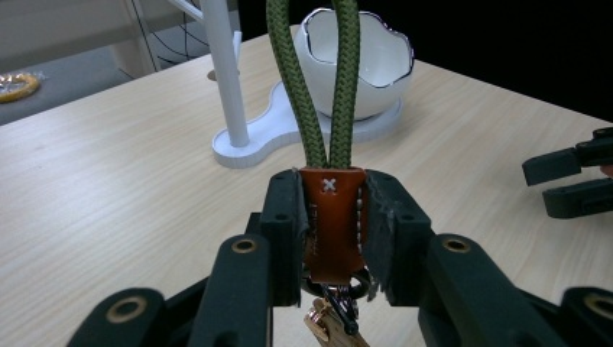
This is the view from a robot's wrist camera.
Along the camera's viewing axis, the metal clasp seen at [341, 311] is 9.5 cm out.
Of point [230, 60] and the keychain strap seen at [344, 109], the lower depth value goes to the keychain strap seen at [344, 109].
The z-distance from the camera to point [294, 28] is 63.0 cm.
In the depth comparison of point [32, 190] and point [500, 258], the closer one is point [500, 258].
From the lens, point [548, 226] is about 27.7 cm away.
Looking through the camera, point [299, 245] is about 7.2 cm away.
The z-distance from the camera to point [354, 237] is 9.1 cm.
